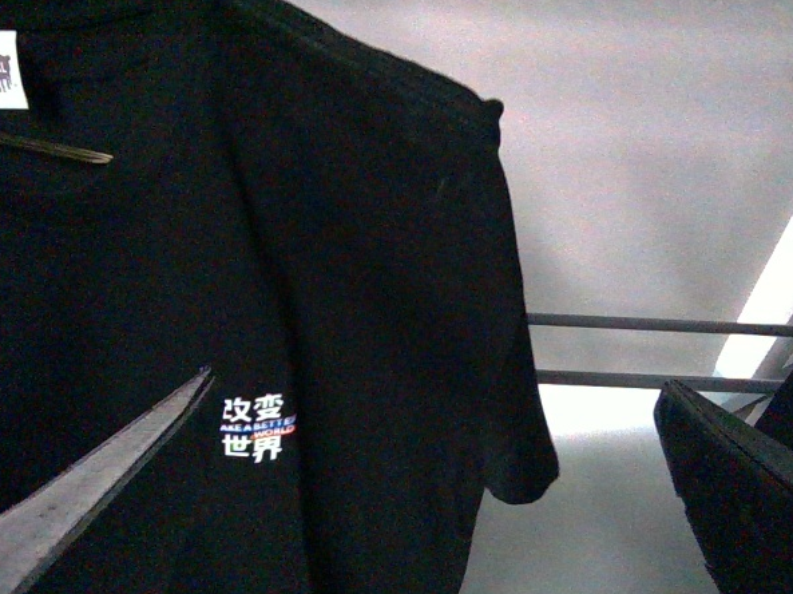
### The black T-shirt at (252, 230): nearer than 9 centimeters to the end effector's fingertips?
No.

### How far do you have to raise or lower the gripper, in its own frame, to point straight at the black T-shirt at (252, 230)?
Down: 2.6 centimeters.

